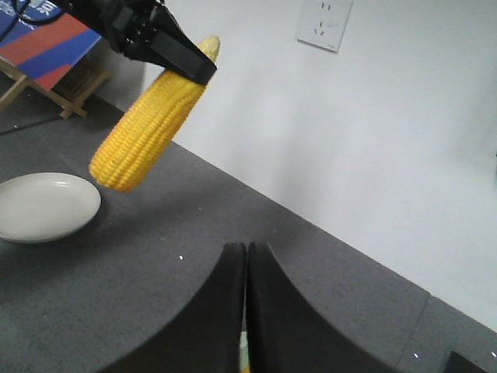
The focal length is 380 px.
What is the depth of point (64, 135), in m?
0.945
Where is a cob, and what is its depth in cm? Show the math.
Position in the image: (145, 130)
Edges: (104, 185), (184, 78)
Size in pixels = √((184 − 104)² + (185 − 78)²) = 134 px
Physical size ≈ 12.5 cm
Depth = focal length × physical size / size in pixels = 380 × 12.5 / 134 = 35.4 cm
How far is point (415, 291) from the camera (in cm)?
72.4
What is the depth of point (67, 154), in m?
0.881
